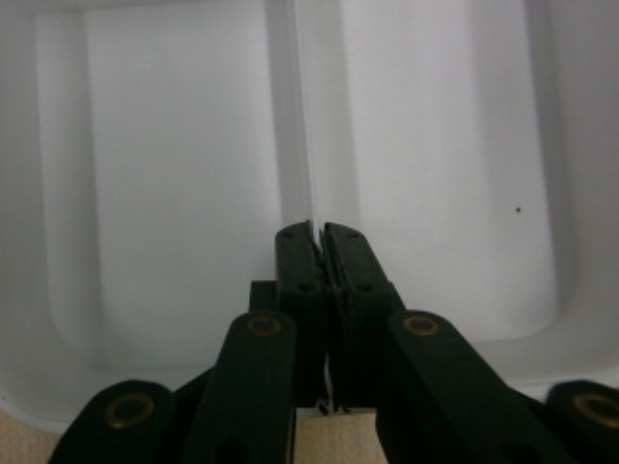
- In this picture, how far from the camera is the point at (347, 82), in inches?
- 5.2 in
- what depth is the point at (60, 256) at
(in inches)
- 4.3 in
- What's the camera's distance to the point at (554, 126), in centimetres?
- 13.4 cm
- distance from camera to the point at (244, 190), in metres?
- 0.113 m
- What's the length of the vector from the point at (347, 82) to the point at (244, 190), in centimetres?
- 4.9 cm
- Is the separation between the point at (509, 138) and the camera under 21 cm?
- yes
